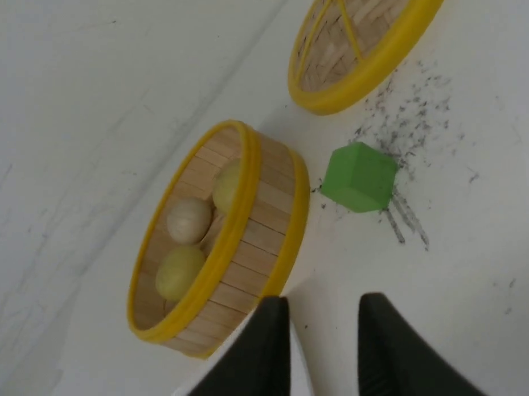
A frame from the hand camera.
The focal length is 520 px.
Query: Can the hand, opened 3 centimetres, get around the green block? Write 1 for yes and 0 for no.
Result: 0
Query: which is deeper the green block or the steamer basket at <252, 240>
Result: The steamer basket
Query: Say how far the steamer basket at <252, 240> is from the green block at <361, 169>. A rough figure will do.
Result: Around 11 centimetres
